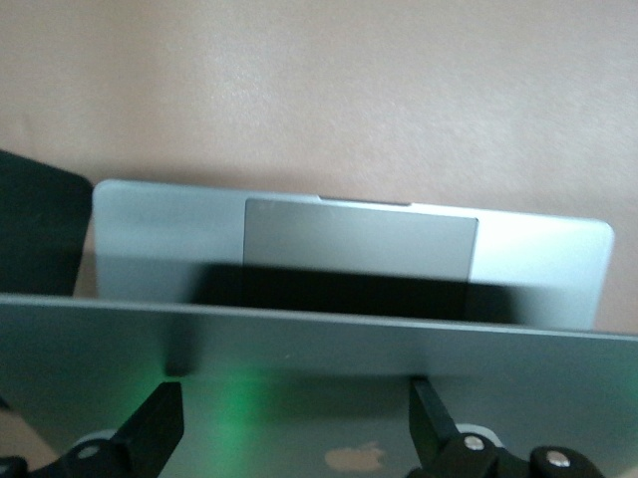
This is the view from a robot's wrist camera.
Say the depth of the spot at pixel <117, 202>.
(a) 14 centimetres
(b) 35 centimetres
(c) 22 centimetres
c

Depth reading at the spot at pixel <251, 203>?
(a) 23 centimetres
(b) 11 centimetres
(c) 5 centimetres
a

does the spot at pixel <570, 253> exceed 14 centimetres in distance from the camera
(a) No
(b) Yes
b

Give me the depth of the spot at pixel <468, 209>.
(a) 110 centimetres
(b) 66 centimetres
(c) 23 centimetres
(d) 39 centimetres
c

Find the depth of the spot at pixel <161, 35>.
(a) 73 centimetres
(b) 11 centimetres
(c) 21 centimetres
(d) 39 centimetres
c

